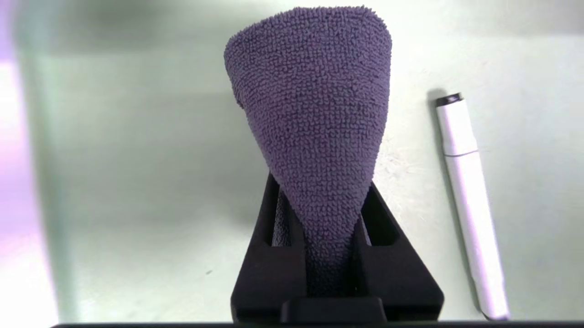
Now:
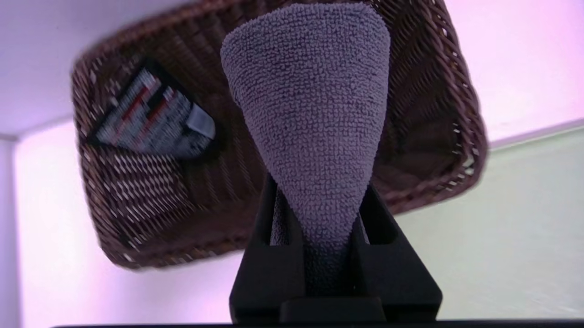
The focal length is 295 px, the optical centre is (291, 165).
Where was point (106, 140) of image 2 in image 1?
out of view
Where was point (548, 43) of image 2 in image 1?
out of view
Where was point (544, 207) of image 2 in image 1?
hidden
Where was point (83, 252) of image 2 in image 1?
out of view
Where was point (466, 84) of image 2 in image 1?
out of view
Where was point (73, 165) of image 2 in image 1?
out of view
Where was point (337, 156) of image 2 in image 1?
moved
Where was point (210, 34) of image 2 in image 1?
out of view
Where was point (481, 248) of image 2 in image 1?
[213, 121]
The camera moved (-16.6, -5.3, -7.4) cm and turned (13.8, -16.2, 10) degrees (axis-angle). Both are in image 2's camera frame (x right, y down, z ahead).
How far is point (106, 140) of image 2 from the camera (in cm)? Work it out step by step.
Match in image 1: out of view, so can't triangulate
Estimated depth ≈ 20.8 cm
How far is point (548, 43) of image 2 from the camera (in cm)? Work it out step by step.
Match in image 1: out of view, so can't triangulate
Estimated depth ≈ 27.6 cm
